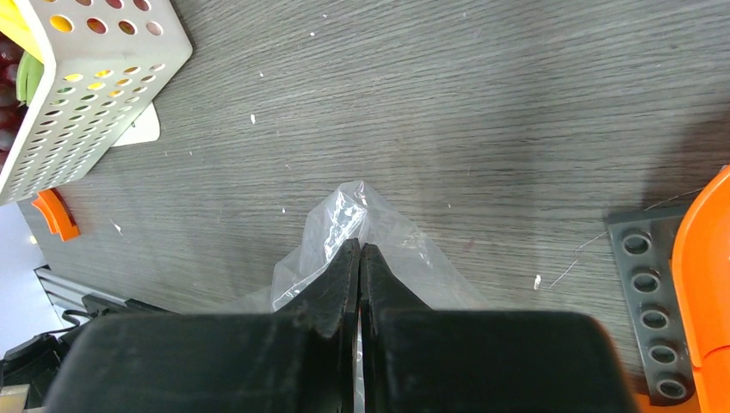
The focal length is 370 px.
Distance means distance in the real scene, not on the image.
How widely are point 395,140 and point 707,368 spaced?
14.8cm

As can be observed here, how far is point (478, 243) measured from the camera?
183 mm

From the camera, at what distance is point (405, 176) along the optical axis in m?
0.191

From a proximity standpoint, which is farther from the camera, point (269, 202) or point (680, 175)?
point (269, 202)

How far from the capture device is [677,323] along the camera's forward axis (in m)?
0.138

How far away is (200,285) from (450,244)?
0.262 metres

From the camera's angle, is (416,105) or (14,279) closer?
(416,105)

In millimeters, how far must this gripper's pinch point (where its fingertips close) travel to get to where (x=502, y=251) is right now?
74

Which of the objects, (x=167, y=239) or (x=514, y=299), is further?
(x=167, y=239)

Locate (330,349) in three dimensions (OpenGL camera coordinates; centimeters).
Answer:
(-0.5, -1.8, -4.6)

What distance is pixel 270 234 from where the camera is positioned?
26.6 cm

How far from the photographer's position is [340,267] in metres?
0.111

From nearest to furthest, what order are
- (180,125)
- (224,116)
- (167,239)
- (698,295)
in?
(698,295) < (224,116) < (180,125) < (167,239)

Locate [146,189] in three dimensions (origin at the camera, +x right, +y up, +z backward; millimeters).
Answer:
(-202, 16, -339)

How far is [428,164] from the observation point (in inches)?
7.15

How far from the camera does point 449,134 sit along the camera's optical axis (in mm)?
170

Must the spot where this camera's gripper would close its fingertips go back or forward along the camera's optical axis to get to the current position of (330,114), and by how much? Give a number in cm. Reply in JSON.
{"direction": "forward", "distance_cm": 5.2}

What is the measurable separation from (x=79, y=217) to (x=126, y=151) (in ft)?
0.634

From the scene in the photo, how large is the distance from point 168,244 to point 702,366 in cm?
38.4

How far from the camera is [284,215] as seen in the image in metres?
0.251

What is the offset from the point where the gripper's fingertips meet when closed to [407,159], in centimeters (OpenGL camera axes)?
(2.3, 4.1, -3.7)

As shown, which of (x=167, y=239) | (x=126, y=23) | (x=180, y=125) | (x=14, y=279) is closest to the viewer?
(x=126, y=23)

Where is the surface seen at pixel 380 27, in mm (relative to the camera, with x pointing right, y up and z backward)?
(6, 82, -169)

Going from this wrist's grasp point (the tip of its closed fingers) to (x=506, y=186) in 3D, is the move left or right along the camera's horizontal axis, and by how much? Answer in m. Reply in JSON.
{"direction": "right", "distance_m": 0.065}

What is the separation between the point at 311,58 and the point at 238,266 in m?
0.183

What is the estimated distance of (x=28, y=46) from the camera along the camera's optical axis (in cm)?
22.6

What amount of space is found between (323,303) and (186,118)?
0.238 metres
